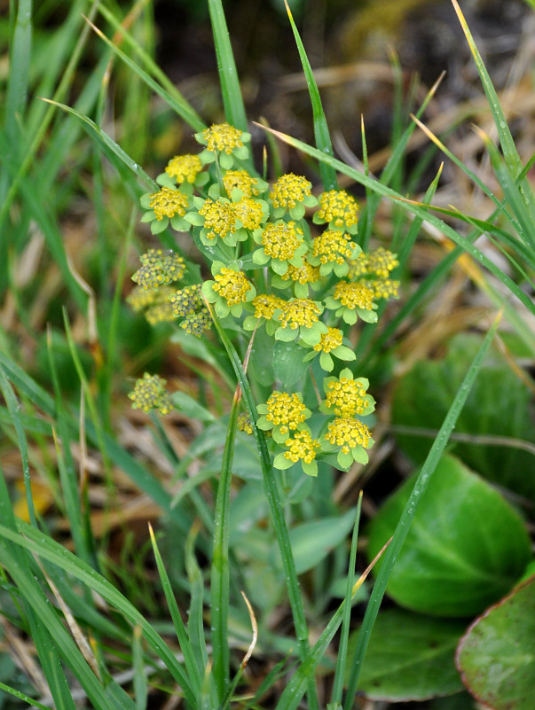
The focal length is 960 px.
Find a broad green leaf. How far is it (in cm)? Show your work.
Location: (410, 658)
Endpoints: (360, 674), (463, 632)
Apparent span = sqrt((463 - 360)**2 + (674 - 632)**2) = 111 px
Real span ~ 3.8 cm
Distance from the camera = focal length * real span / apparent span = 960 * 3.8 / 111 = 32.9 cm
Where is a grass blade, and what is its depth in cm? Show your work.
Location: (221, 561)
Endpoints: (218, 697), (237, 391)
Apparent span = sqrt((237 - 218)**2 + (697 - 391)**2) = 307 px
Real span ~ 8.2 cm
Distance from the camera = focal length * real span / apparent span = 960 * 8.2 / 307 = 25.6 cm
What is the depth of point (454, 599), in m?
0.34
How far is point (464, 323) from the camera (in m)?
0.42
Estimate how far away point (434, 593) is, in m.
0.34
